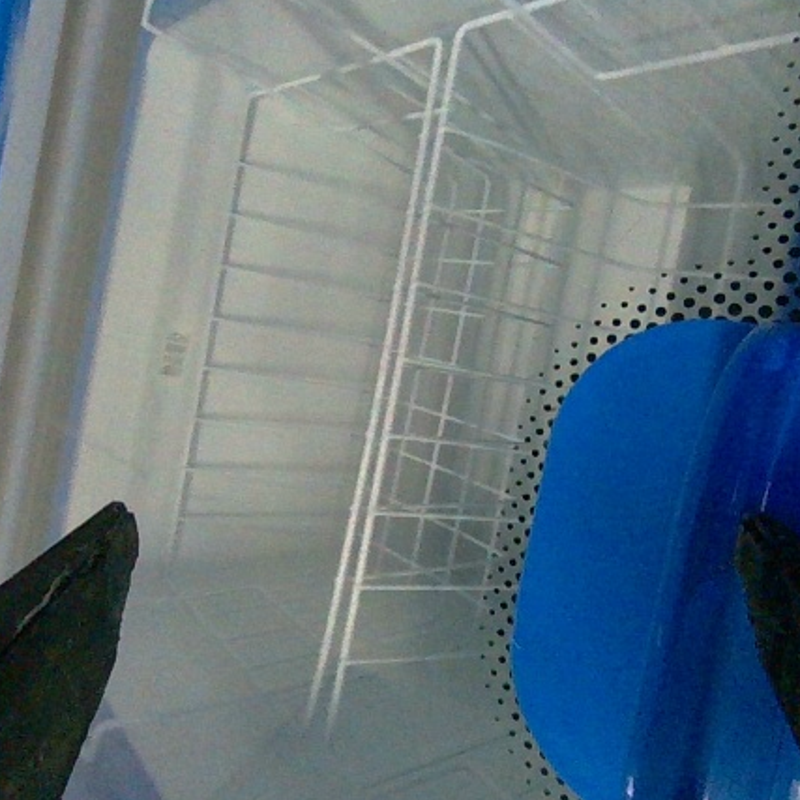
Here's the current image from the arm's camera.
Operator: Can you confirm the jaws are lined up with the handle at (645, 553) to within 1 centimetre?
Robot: no
